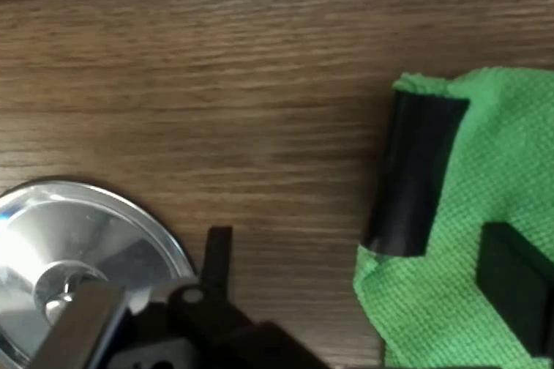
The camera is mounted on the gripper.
For a grab at the centre of this view, which way should the robot correct to get the black strip, left or right?
right
If the black strip stays put and the stainless-steel pot lid is nudged so they separate, which way is the stainless-steel pot lid nudged, right or left, as the camera sees it?
left
Bucketing x into two bins where bin 0 is the left half, which does the stainless-steel pot lid fall in, column 1 or column 0?
column 0
